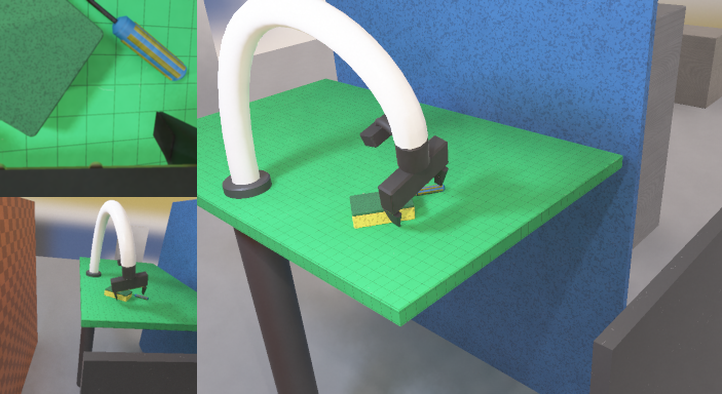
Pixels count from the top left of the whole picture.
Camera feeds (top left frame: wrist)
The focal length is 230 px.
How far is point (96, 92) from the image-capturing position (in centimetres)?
16.0

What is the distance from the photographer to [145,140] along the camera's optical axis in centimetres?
18.1

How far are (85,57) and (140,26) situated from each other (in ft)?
0.172

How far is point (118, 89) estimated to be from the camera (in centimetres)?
16.6

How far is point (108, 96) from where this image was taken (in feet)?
0.538

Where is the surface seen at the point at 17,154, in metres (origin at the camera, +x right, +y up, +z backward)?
(-0.052, -0.036, -0.146)

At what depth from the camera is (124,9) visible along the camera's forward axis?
0.523 ft

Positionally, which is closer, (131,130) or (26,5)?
(26,5)

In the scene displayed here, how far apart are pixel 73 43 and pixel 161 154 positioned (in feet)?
0.383

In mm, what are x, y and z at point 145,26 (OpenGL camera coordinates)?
(33, 50, -167)

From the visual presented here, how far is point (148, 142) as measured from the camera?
182mm

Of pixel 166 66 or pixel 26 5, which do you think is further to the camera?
pixel 166 66

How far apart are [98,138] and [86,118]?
0.018m

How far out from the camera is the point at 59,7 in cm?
11.4

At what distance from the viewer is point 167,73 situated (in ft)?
0.548

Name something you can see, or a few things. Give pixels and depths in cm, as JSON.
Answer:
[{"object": "screwdriver", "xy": [145, 45], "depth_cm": 15.4}]
